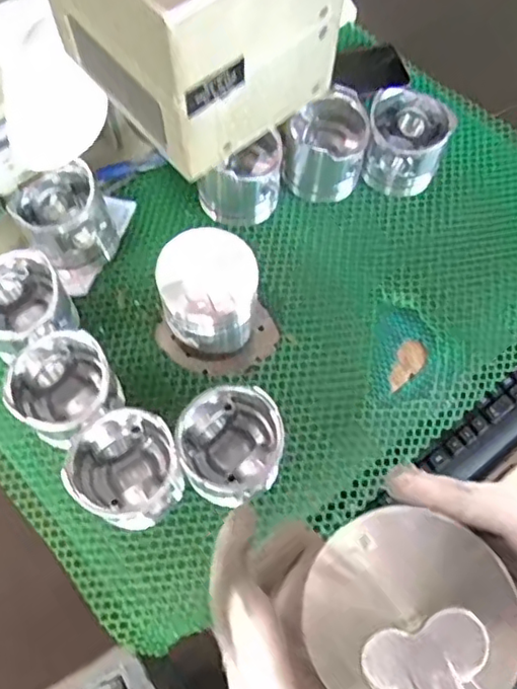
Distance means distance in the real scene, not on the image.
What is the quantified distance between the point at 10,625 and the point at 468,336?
1218 millimetres

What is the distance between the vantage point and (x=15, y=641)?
135.2 cm

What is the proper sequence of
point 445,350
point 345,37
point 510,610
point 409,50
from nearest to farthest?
point 510,610
point 445,350
point 345,37
point 409,50

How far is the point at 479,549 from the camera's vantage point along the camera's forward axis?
0.265 m

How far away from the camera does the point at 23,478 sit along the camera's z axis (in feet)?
1.917

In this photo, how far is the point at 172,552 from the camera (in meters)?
0.555

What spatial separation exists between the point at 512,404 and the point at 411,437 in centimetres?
15.6

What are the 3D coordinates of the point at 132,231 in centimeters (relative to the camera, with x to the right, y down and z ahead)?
(-14.1, -12.6, 68.7)

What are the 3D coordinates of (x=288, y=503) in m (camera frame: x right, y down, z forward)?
(0.028, 0.148, 0.578)

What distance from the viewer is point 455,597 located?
10.29 inches

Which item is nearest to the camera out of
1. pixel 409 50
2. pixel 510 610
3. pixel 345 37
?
pixel 510 610

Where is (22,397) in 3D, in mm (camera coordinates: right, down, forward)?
(-216, 49, 563)

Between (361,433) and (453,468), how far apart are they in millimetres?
141

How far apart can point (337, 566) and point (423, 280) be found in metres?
0.456

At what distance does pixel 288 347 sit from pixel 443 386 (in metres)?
0.163

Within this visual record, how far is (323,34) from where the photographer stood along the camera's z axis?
0.293 metres

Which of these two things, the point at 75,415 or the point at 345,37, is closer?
the point at 75,415

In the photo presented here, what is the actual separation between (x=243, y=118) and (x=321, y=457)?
1.220 feet

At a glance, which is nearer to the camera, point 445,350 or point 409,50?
point 445,350

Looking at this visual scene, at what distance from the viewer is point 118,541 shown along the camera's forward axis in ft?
1.827

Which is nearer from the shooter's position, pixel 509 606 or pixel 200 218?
pixel 509 606

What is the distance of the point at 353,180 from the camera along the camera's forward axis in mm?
716

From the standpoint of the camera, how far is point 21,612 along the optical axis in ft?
4.521
